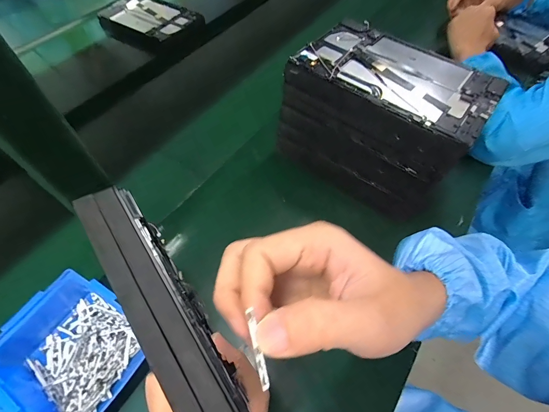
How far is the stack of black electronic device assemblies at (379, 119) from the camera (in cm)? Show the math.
Edges: (290, 55), (467, 153)
True span ≈ 30.5 cm
Span in pixels = √((467 - 290)² + (153 - 55)²) = 202 px
Focal length ≈ 300 px
Depth = focal length × true span / span in pixels = 300 × 30.5 / 202 = 45.3 cm
